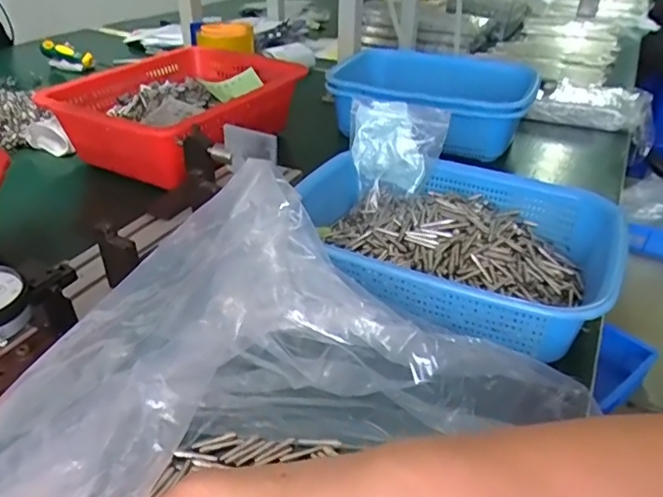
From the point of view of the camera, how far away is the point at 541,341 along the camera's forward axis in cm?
39.6

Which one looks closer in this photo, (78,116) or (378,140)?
(378,140)

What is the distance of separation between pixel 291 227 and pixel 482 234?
20.1cm

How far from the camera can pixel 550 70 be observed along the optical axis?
1.067 m

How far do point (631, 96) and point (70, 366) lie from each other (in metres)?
0.853

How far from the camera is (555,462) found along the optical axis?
0.274 metres

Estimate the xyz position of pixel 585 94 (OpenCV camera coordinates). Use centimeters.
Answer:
(41.3, -25.1, 89.4)

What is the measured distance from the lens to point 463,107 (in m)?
0.685

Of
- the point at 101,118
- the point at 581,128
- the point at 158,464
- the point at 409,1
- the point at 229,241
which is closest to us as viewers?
the point at 158,464

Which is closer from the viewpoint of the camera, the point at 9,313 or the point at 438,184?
the point at 9,313

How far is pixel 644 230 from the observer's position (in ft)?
5.848

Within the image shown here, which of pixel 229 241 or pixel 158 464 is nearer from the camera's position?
pixel 158 464

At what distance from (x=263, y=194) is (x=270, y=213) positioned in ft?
0.046

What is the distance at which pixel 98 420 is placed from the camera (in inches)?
8.72

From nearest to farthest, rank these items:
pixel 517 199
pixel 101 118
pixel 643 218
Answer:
pixel 517 199 → pixel 101 118 → pixel 643 218

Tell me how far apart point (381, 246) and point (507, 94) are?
451 mm

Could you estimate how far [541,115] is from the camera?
0.874 metres

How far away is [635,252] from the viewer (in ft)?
5.972

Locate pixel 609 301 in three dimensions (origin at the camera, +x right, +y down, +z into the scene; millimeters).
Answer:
(192, 36, 380)

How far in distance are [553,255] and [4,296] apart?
45.0 cm

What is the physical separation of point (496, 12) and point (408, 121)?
4.365ft

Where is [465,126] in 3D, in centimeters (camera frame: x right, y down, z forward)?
(17.3, -15.8, 71.0)

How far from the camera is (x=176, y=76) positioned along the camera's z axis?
2.940ft
